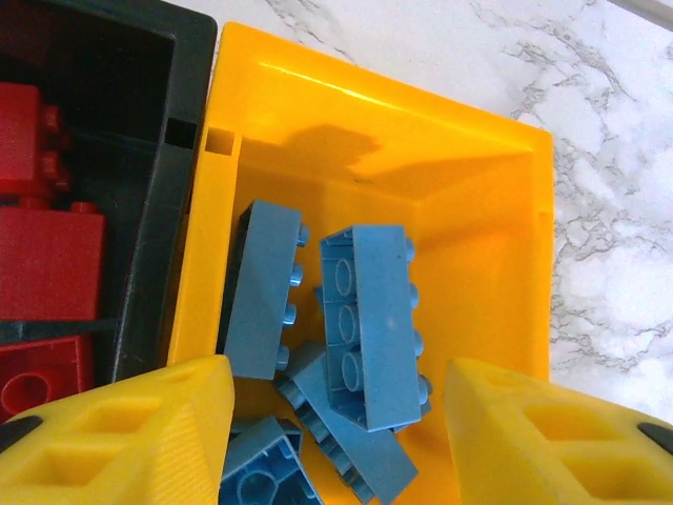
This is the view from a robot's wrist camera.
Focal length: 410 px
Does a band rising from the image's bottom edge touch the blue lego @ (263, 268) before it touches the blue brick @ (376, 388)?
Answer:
no
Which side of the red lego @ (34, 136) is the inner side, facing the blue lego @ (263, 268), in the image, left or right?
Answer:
right
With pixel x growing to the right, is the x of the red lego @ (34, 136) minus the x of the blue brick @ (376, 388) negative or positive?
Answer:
negative
